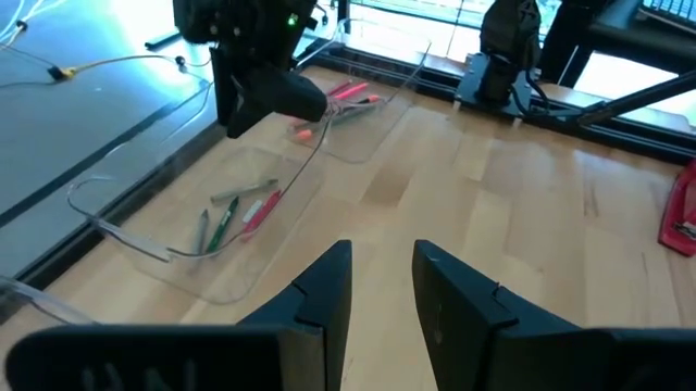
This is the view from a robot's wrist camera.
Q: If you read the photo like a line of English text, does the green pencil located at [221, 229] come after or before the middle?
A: before
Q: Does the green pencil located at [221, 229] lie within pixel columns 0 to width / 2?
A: yes
